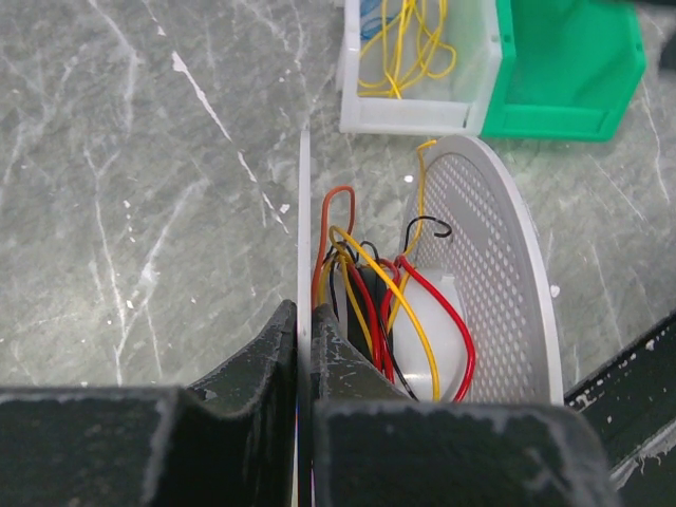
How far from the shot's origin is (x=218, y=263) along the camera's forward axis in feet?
1.208

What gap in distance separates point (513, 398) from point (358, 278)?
6.9 centimetres

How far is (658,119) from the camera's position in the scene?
1.486 feet

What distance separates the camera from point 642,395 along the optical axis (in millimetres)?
386

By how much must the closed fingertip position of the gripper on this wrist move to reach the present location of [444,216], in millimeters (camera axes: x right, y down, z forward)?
(54, -34, 45)

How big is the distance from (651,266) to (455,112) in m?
0.230

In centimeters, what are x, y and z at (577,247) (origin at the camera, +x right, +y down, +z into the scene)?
(21.4, -0.5, 41.1)

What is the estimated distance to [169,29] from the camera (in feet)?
1.344

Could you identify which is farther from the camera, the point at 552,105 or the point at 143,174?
the point at 552,105

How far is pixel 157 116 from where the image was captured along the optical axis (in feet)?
1.278

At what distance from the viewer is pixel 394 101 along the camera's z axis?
0.369 metres

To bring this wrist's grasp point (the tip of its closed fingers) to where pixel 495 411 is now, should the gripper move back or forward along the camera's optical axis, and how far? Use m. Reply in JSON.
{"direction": "back", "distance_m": 0.115}

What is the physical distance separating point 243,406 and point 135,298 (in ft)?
1.052

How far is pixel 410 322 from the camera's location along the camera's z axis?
0.177 metres

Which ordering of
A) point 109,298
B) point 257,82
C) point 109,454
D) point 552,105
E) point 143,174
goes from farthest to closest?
point 552,105, point 257,82, point 143,174, point 109,298, point 109,454

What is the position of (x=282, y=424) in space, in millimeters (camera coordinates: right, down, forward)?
(-9, 27, 73)

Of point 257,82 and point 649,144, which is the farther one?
point 649,144

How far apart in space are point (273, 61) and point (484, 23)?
0.183 m

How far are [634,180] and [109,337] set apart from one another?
1.587ft

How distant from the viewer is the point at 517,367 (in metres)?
0.134

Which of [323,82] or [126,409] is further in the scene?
[323,82]

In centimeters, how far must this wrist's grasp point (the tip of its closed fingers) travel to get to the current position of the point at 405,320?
4.7

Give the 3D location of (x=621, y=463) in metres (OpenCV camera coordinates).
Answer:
(0.229, 0.169, 0.368)

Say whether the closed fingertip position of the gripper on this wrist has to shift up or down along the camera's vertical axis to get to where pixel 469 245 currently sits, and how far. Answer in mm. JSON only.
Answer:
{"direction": "up", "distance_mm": 21}

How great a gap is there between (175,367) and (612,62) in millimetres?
439

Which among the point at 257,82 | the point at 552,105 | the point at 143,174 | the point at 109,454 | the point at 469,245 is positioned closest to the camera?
the point at 109,454

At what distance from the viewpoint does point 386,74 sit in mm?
403
